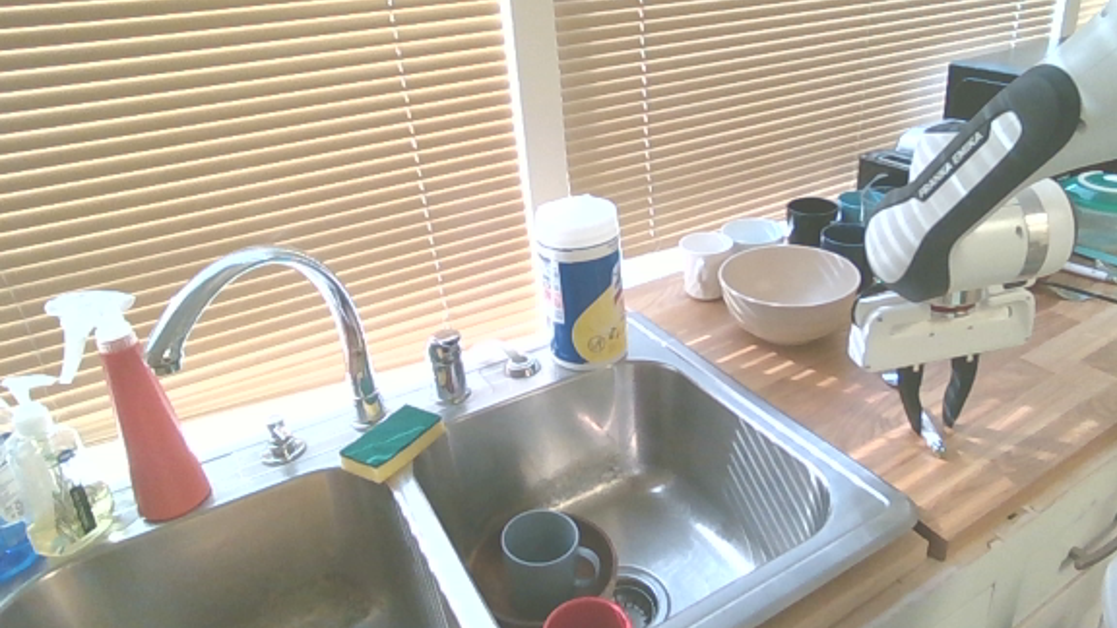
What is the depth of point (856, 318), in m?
0.80
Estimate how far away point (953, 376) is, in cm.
86.0
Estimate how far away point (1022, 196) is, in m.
0.65
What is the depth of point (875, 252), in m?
0.67
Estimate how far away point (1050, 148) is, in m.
0.51
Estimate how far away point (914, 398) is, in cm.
84.2
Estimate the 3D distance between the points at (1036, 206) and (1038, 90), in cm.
17.3
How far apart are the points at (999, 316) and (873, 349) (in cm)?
14.4
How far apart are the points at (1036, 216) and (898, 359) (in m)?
0.23
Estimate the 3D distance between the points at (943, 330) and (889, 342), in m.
0.06
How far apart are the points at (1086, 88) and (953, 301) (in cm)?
31.9
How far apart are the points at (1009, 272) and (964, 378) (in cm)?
23.0
